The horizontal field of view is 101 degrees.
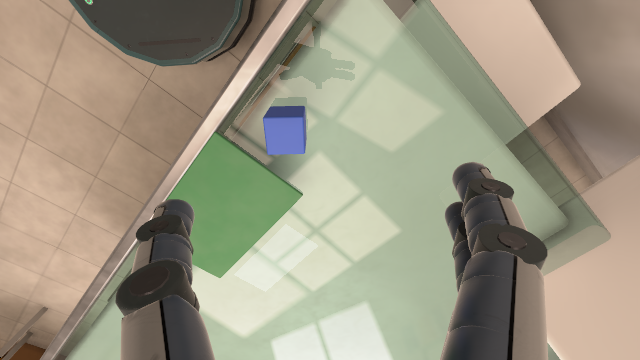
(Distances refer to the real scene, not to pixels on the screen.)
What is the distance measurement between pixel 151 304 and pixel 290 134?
22.6cm

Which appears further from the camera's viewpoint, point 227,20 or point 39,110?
point 39,110

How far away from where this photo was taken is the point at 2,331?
1870mm

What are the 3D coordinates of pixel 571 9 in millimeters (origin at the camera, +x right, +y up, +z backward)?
(587, 398, -616)

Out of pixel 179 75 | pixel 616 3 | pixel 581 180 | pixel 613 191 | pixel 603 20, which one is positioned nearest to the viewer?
pixel 613 191

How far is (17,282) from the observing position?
1.631 m

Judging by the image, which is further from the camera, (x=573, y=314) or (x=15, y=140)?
(x=15, y=140)

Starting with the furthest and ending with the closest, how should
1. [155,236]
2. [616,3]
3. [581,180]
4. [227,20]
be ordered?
[581,180], [227,20], [616,3], [155,236]

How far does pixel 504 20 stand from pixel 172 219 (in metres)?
0.755

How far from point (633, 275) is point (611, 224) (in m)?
0.086

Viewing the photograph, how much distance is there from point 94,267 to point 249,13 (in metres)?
1.696

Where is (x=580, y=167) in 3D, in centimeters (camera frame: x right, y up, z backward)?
(126.6, 6.1, -128.4)

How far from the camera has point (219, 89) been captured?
1.091 meters

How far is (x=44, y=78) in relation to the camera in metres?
1.064

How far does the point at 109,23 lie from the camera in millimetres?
767

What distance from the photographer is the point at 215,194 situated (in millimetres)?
364

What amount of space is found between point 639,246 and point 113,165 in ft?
5.563

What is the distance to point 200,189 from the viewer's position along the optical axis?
1.179 feet

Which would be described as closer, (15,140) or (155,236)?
(155,236)

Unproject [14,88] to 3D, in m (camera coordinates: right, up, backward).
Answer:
(-1.250, 0.374, -1.081)

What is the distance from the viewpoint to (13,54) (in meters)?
1.021

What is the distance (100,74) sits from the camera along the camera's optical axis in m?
1.059

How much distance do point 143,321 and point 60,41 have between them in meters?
1.442
